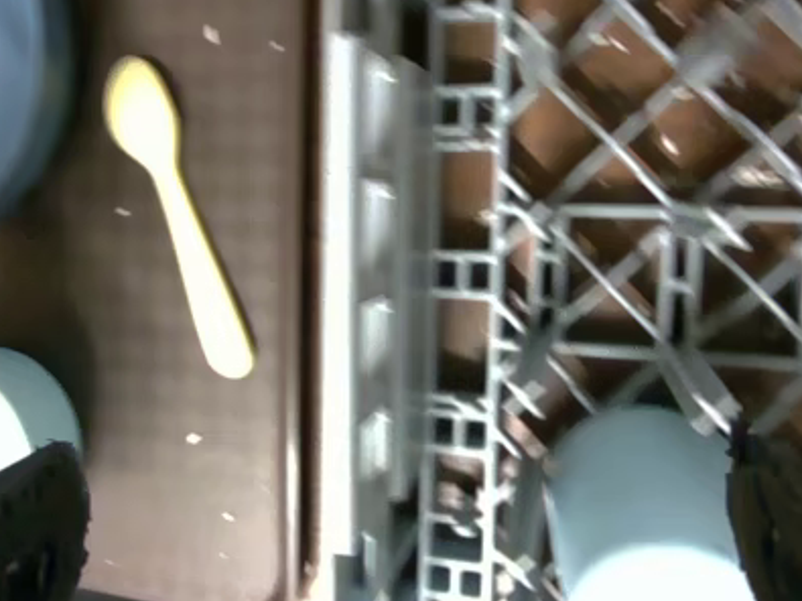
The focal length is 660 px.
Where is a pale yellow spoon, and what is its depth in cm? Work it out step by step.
Pixel: (141, 112)
Edges: (123, 60), (228, 376)
Size in pixels = √((228 - 123)² + (376 - 60)²) = 333 px
Actual size ≈ 16.0 cm
Distance from the camera = focal length · actual size / size in pixels = 660 · 16.0 / 333 = 31.7 cm
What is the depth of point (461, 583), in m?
0.289
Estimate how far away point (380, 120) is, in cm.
21.4
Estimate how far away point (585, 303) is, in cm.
26.0
